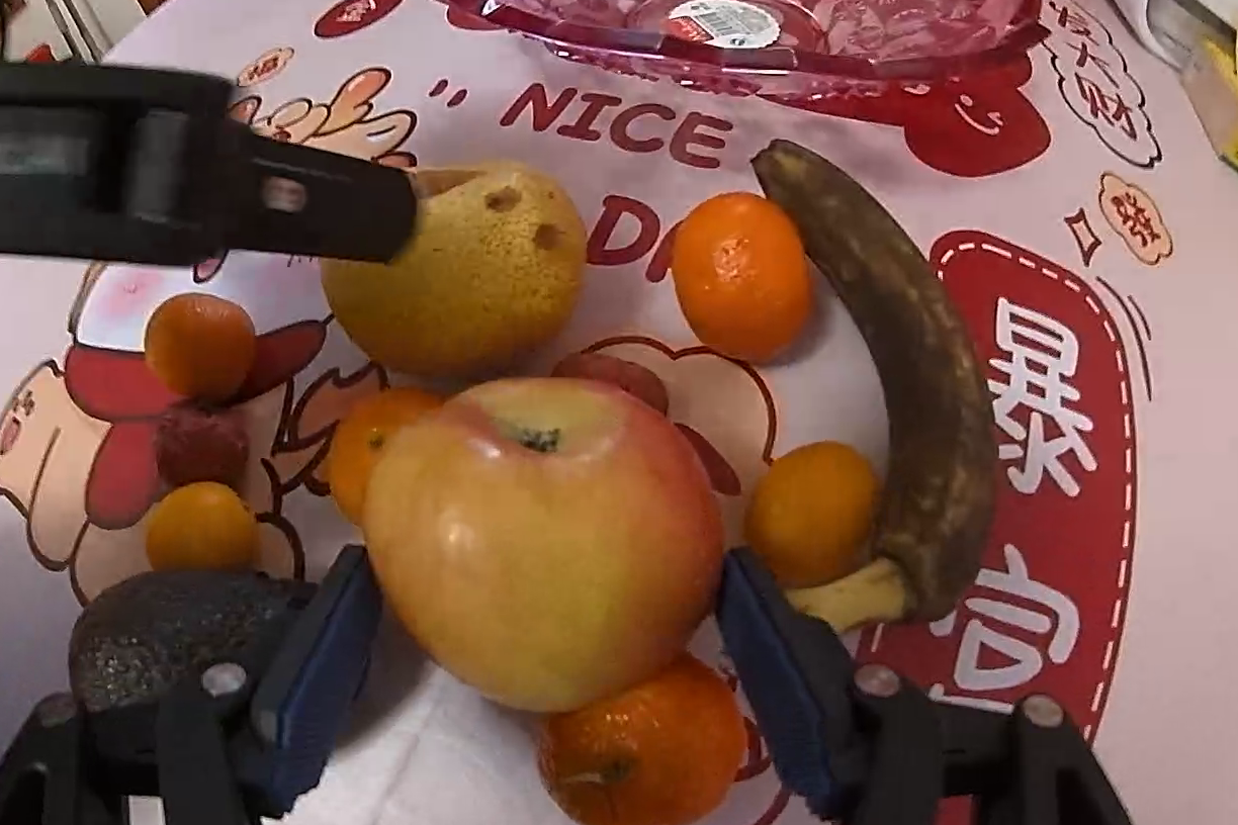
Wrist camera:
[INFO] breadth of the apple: 6.1 cm
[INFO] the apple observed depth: 9.4 cm
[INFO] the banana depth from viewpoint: 11.3 cm
